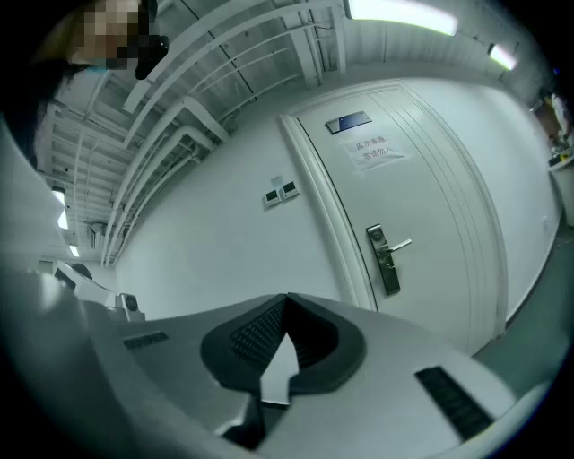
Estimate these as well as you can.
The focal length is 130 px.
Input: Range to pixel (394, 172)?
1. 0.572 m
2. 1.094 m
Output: 1
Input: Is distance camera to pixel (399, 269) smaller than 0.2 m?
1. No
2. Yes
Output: 1
